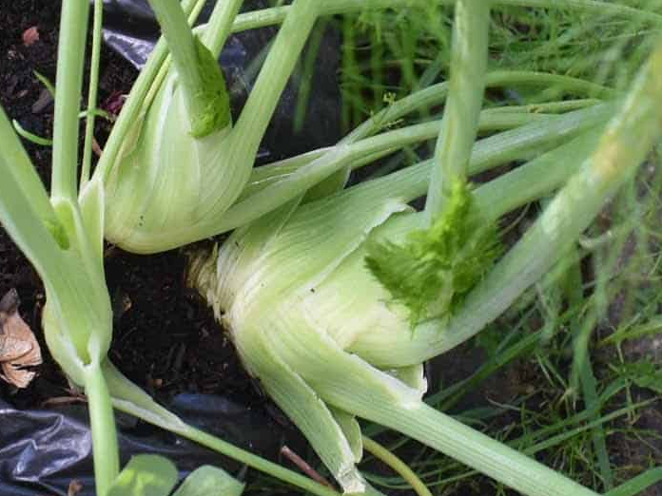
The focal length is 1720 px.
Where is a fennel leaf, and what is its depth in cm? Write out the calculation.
Pixel: (438, 257)
Endpoints: (391, 296), (485, 219)
Size in the image = sqrt((485 - 391)**2 + (296 - 219)**2) = 122 px
Physical size ~ 5.7 cm
Distance = focal length * physical size / size in the image = 1720 * 5.7 / 122 = 80.4 cm
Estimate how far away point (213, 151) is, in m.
0.878
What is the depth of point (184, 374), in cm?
98.6
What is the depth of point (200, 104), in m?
0.853
